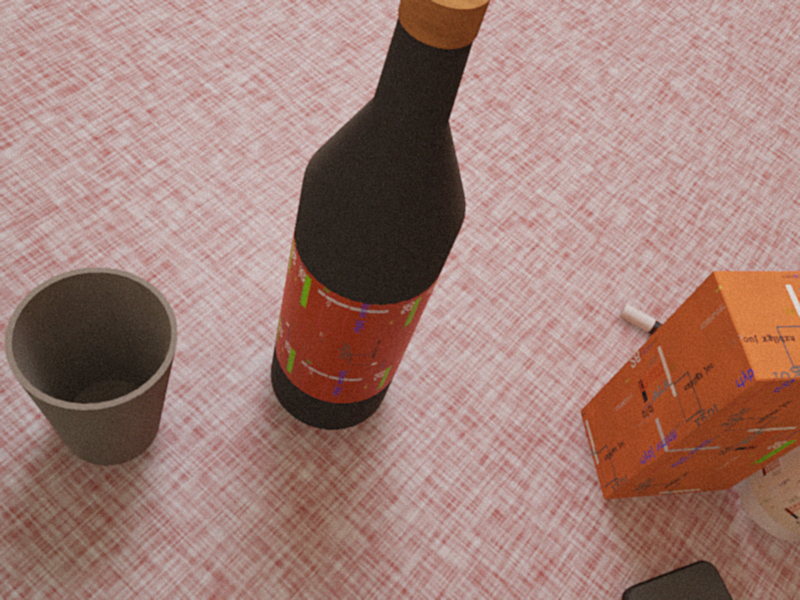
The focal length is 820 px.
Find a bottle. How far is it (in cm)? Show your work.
Position in the image: (375, 225)
Edges: (300, 196), (462, 224)
Size in pixels = √((462 - 300)² + (224 - 196)²) = 164 px
True size ≈ 7.3 cm
Distance from the camera = focal length × true size / size in pixels = 820 × 7.3 / 164 = 36.5 cm
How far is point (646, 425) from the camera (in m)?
0.471
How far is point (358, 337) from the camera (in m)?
0.409
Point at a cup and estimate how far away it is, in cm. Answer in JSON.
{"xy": [95, 359], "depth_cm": 47.0}
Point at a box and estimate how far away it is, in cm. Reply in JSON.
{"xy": [704, 392], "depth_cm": 41.7}
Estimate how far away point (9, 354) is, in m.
0.382
